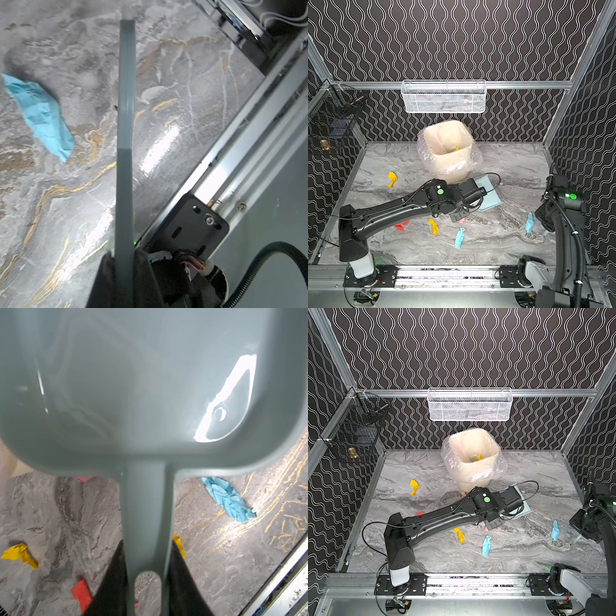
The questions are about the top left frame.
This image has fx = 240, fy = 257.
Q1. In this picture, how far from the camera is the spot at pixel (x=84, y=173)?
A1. ~271 millimeters

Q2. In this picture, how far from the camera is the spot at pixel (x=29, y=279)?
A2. ~289 millimeters

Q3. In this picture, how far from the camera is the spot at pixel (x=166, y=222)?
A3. ~309 millimeters

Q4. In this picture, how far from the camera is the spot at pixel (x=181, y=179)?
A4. ~299 millimeters

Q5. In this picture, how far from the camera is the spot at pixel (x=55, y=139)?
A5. ~239 millimeters

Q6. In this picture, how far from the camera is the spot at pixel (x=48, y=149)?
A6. ~246 millimeters

